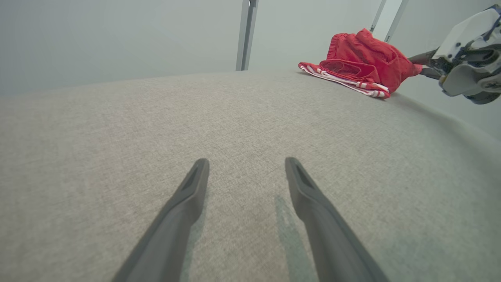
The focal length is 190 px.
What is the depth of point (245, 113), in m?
0.20
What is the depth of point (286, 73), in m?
0.37
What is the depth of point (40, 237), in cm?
8.2
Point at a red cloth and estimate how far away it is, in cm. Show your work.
Position in the image: (364, 60)
Edge pixels: (330, 43), (404, 79)
Size in pixels = sqrt((404 - 330)^2 + (79 - 43)^2) = 82 px
Physical size ≈ 16.3 cm
Depth = focal length * physical size / size in pixels = 190 * 16.3 / 82 = 37.8 cm
